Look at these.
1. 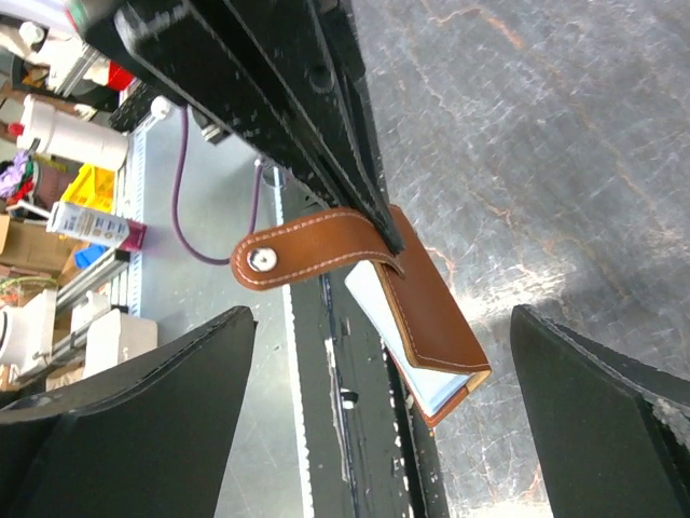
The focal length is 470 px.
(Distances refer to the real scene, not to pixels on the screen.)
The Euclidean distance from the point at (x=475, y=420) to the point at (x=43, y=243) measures 3.366 meters.
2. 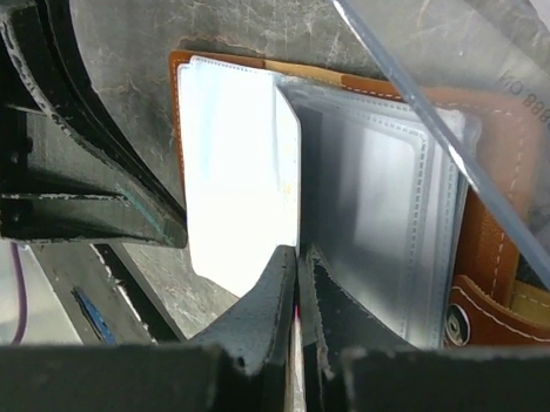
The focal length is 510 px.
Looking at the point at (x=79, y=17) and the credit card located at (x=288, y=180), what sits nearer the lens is the credit card located at (x=288, y=180).
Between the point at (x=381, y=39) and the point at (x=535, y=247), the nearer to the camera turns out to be the point at (x=535, y=247).
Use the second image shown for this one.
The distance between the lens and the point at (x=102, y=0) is 0.266 meters.
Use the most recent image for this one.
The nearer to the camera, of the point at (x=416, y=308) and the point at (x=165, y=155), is the point at (x=416, y=308).
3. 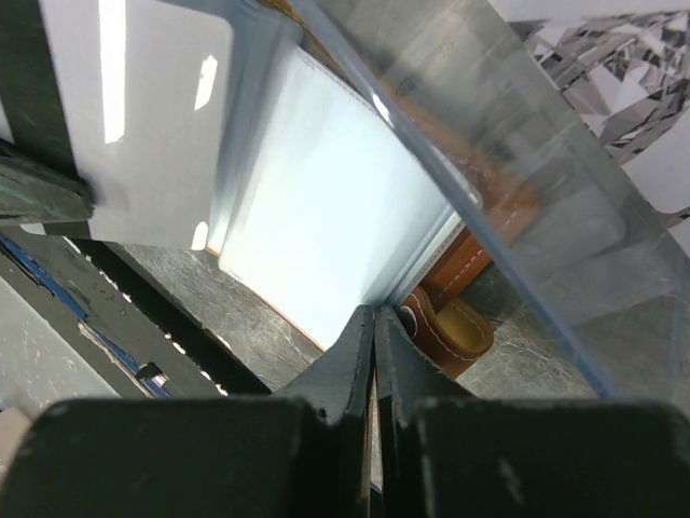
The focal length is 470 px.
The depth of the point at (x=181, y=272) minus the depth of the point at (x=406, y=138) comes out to 0.105 meters.
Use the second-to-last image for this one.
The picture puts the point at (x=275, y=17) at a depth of 0.169 meters.
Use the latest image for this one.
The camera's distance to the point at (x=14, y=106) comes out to 0.117 meters.
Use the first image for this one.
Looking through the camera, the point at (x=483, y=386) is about 0.360 meters away.
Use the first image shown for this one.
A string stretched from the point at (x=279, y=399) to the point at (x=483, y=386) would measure 0.240 meters.
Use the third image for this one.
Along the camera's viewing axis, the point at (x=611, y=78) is 0.073 meters out.
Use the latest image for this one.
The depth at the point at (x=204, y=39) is 0.115 meters.
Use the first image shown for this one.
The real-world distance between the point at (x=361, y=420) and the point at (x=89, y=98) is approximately 1.294 meters.
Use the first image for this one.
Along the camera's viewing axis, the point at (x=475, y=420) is 0.359 meters out.
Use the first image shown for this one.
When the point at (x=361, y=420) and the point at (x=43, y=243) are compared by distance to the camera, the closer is the point at (x=361, y=420).
